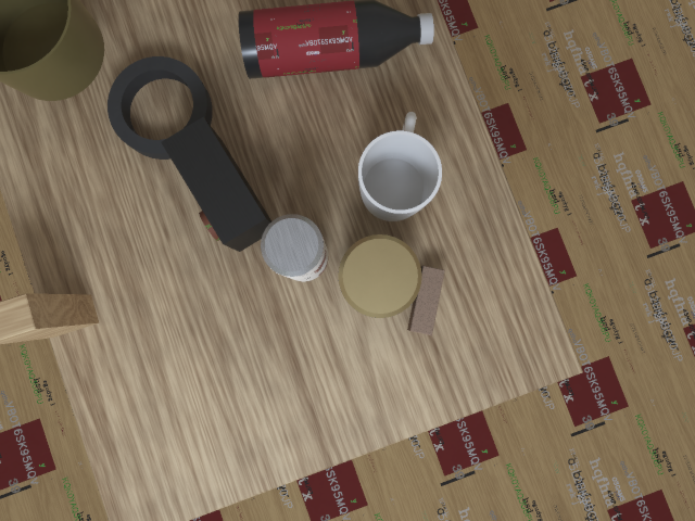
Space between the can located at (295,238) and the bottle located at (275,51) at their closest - 0.164 meters
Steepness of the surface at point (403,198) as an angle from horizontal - 0 deg
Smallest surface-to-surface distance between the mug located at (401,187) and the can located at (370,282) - 0.024 meters
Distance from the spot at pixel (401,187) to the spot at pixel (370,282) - 0.152 meters
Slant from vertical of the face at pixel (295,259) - 90 deg
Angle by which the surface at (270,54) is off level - 45 deg
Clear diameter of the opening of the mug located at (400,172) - 0.072 meters
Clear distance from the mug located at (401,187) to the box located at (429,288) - 0.052 meters
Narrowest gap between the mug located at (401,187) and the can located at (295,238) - 0.055 meters
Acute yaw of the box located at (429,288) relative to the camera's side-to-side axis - 78 deg
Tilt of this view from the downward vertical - 4 deg
